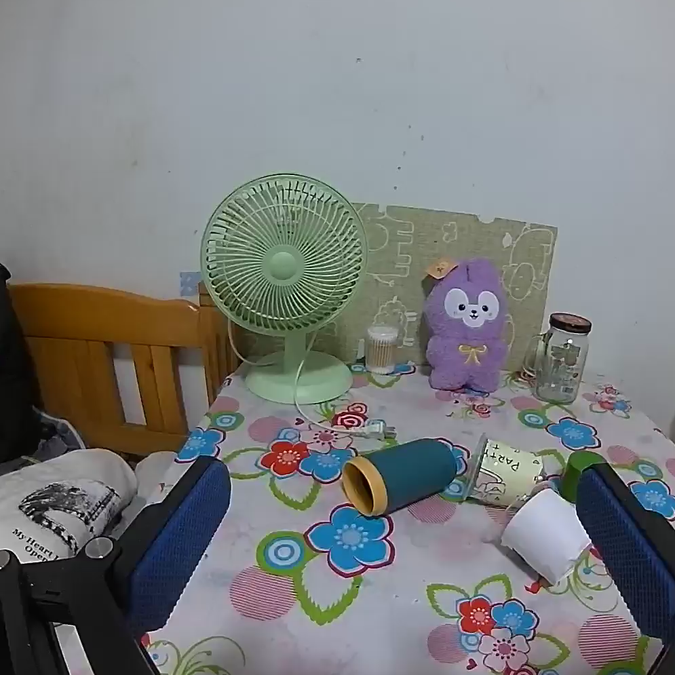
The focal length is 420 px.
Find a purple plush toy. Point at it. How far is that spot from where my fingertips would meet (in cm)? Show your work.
Where the fingertips would meet: at (398, 449), depth: about 13.1 cm
Purple plush toy: at (468, 328), depth: about 66.0 cm
Forward = object depth - fingertip depth = 66.0 - 13.1 = 52.9 cm
Right of the fingertips: about 11.0 cm
Down from the fingertips: about -5.4 cm
Total distance = sqrt(forward^2 + right^2 + down^2) = sqrt(52.9^2 + 11.0^2 + (-5.4)^2) = 54.3 cm
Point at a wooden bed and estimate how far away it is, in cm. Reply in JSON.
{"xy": [112, 355], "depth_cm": 71.0}
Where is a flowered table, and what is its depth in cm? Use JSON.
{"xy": [397, 647], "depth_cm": 25.2}
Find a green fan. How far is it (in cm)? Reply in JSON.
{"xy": [288, 294], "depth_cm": 50.7}
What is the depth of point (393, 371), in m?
0.739
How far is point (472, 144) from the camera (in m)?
0.651
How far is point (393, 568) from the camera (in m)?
0.331
